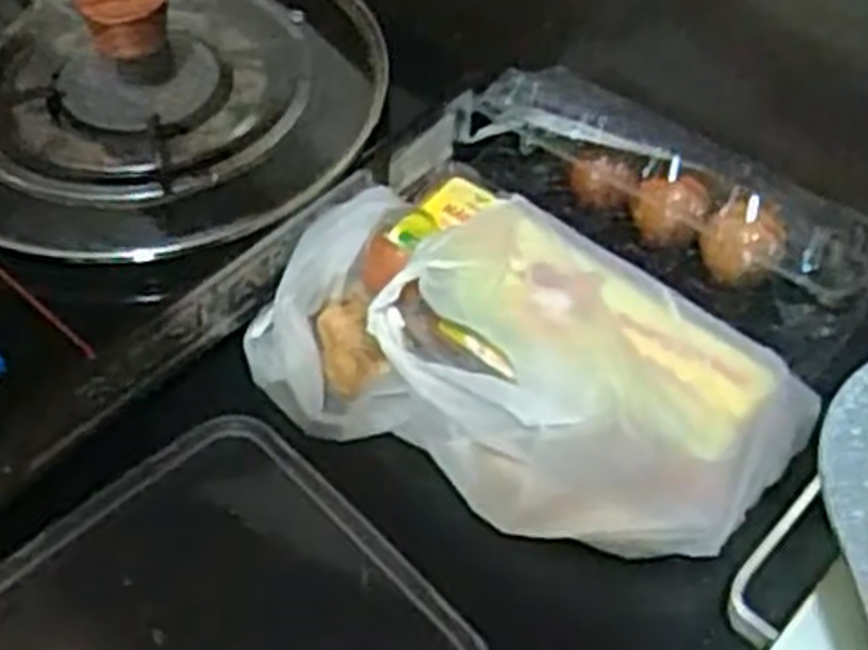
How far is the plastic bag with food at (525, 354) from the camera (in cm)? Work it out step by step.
Edge pixels: (299, 238), (755, 504)
True span: about 26.9 cm
Span in pixels = sqrt((755 - 299)^2 + (504 - 238)^2) = 528 px
Focal length: about 1140 px
Distance = focal length * true span / span in pixels = 1140 * 26.9 / 528 = 58.1 cm
